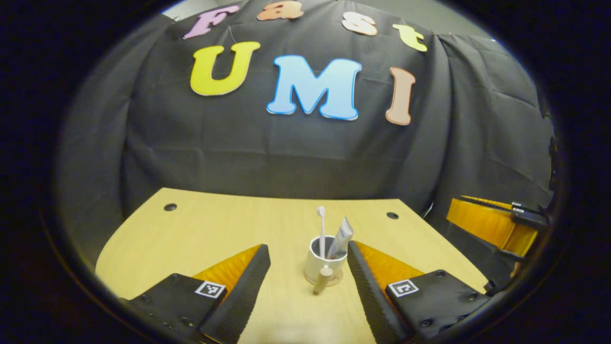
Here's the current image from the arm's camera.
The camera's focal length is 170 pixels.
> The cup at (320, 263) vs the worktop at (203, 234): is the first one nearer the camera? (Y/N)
Y.
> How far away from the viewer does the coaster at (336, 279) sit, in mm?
I'd say 313 mm.
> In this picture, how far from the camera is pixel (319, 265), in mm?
Its depth is about 288 mm.
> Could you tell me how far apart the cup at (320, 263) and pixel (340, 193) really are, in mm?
My estimate is 607 mm.
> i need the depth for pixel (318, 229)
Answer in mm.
Approximately 527 mm.
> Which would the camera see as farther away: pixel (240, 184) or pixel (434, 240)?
Pixel (240, 184) lies farther out.
